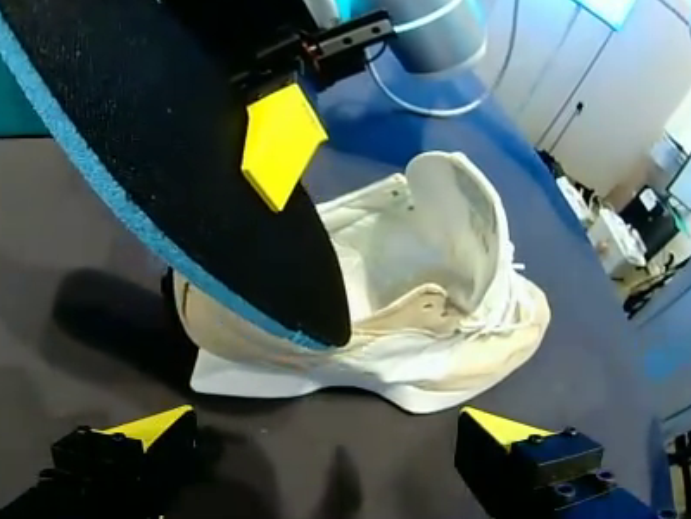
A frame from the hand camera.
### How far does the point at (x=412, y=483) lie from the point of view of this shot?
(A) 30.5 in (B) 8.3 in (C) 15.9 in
B

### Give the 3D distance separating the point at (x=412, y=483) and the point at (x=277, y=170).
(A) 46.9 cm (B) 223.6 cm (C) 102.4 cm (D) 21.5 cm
D

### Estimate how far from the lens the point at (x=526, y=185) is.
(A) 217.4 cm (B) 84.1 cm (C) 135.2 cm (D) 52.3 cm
D

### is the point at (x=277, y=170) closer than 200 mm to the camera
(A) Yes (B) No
A

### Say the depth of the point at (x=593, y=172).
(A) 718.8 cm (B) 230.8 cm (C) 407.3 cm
B

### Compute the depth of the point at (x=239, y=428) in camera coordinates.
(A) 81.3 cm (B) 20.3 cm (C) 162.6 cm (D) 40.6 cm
B

